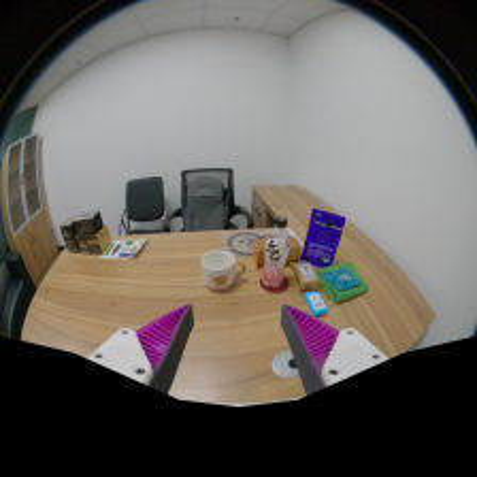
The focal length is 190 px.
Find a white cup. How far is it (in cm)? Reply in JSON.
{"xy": [220, 271], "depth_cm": 46.8}
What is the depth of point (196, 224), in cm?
133.8
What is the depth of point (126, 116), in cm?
126.7
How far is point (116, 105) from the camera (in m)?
1.16
